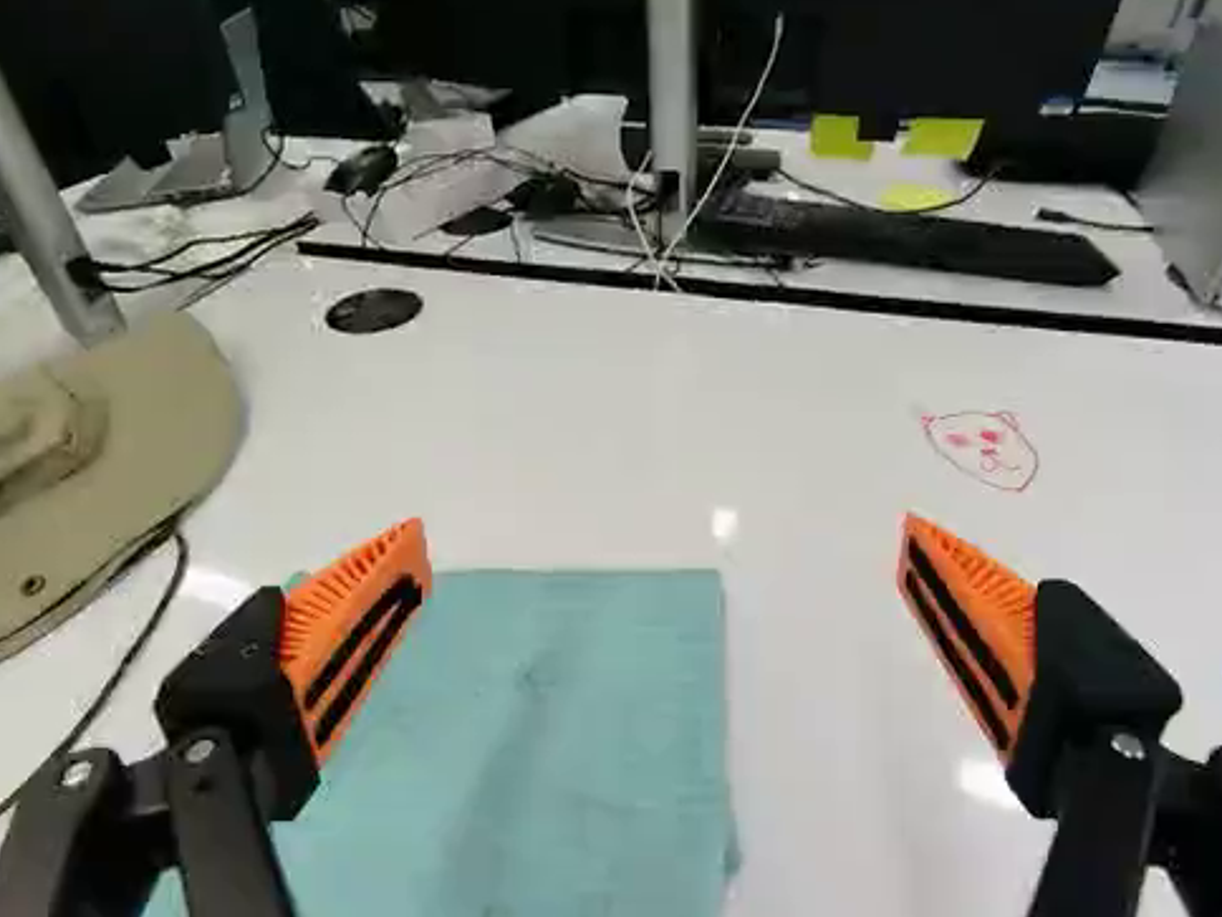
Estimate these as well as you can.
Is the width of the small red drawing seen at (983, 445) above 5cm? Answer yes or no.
yes
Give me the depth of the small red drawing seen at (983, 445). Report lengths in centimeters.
43.9cm
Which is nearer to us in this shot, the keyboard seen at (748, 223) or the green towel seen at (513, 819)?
the green towel
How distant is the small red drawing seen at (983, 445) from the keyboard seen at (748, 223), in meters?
0.347m
